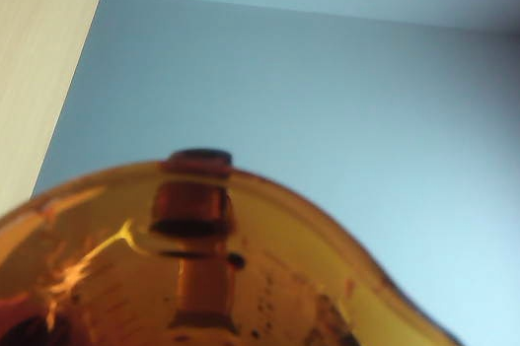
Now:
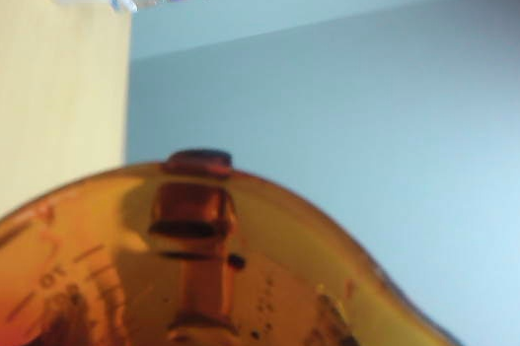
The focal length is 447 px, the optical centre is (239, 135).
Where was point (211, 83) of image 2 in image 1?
[179, 37]
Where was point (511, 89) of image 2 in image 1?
[452, 129]
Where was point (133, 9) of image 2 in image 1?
out of view
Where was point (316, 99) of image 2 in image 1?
[276, 84]
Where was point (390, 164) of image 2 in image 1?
[325, 165]
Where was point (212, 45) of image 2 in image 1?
[191, 0]
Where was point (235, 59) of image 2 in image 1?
[209, 21]
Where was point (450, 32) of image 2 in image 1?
[416, 59]
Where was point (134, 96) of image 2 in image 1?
[97, 25]
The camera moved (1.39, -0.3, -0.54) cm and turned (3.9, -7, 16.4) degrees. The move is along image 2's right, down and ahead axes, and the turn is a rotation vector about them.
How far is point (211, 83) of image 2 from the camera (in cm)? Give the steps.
In image 1: (179, 37)
Lens distortion: small
Without the rotation = (179, 37) rotated by (-3.9, 7, -16.4) degrees = (213, 82)
Parallax in x = 213 - 211 = 2 px, too small to triangulate
Estimated depth: about 248.2 cm
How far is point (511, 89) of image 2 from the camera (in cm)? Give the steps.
In image 1: (452, 129)
Lens distortion: small
Without the rotation = (452, 129) rotated by (-3.9, 7, -16.4) degrees = (515, 88)
Parallax in x = 515 - 511 = 4 px, too small to triangulate
Estimated depth: about 208.9 cm
